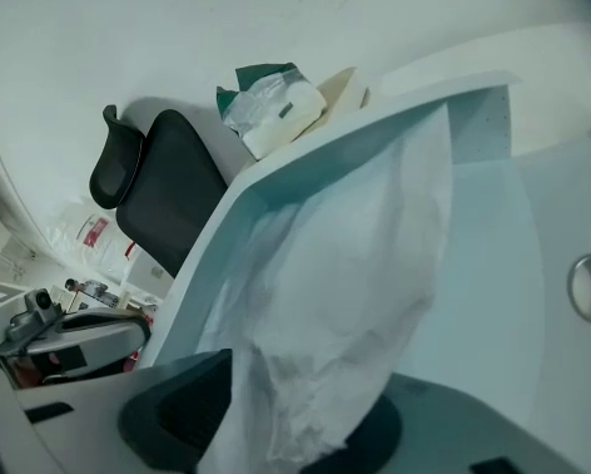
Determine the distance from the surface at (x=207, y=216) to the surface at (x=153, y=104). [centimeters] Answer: It comes to 34.6 centimeters.
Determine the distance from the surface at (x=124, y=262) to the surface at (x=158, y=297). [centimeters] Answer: It comes to 28.4 centimeters.
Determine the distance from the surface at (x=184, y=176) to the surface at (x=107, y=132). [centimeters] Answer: It comes to 38.9 centimeters.
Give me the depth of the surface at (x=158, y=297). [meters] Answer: Estimated at 0.812 meters.
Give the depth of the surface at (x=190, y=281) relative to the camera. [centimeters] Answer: Looks like 12.3 centimeters.
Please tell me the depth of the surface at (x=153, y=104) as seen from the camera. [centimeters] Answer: The depth is 37.1 centimeters.
